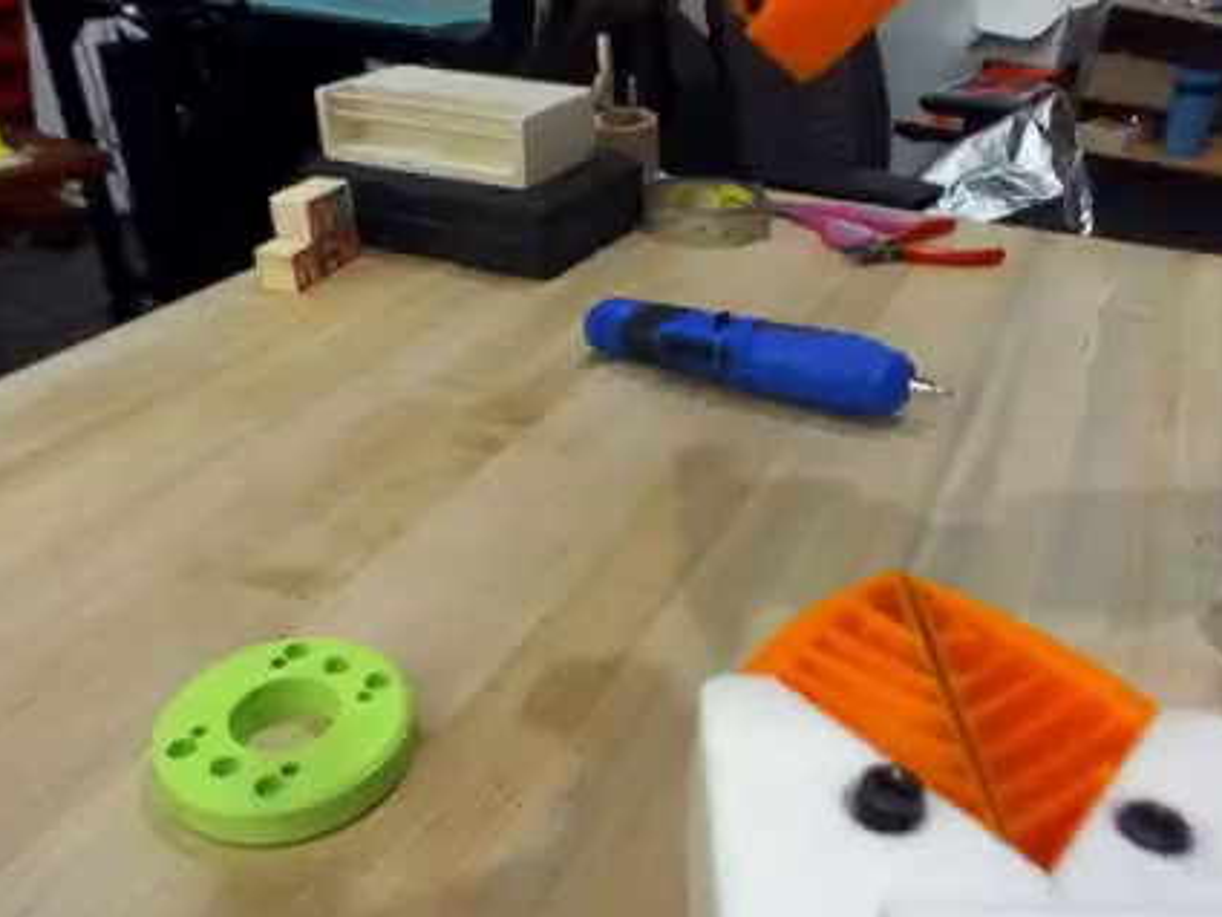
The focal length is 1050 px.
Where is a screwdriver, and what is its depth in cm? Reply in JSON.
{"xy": [822, 370], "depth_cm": 59.1}
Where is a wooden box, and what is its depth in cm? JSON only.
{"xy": [445, 125], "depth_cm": 78.1}
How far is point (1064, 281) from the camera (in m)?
0.809
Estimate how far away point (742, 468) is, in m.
0.561
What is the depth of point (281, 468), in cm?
55.1
